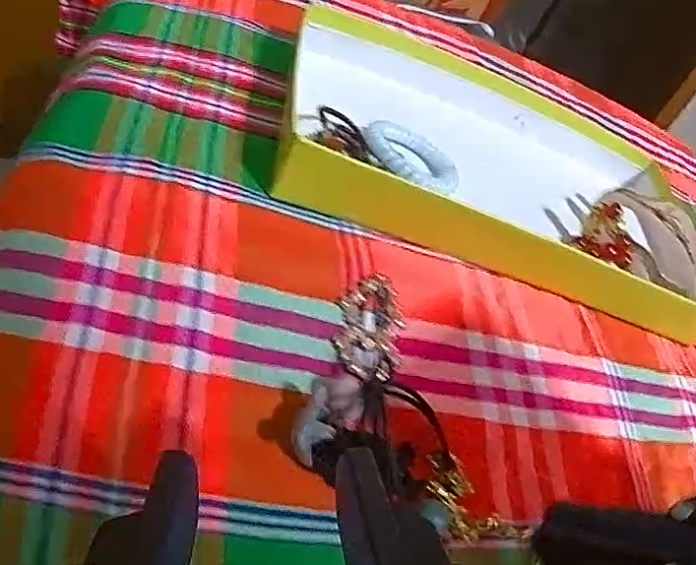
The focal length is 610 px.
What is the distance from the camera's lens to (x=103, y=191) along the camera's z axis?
0.22 metres

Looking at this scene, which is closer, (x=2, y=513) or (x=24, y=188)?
(x=2, y=513)

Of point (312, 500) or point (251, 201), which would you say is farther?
point (251, 201)

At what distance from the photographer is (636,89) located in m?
1.96

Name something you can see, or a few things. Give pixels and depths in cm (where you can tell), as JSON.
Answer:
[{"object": "pale blue coil tie", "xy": [412, 153]}, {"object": "plaid tabletop", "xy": [102, 369], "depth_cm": 17.8}]

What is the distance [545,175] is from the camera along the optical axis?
14.88 inches

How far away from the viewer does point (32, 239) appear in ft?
0.64

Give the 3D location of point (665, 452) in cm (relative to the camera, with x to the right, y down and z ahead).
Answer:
(16.4, 8.3, 26.9)

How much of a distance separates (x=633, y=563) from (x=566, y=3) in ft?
6.75

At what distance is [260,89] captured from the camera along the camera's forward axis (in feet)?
1.02

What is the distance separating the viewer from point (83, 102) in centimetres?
25.0

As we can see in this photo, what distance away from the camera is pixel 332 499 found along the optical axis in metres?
0.18

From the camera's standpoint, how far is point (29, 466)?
149mm

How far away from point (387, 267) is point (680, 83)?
129.5cm

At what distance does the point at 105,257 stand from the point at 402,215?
0.419 feet

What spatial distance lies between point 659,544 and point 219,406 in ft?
0.49

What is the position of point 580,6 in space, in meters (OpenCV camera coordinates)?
(0.823, -0.945, 1.827)

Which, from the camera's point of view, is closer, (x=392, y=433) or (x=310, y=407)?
(x=310, y=407)
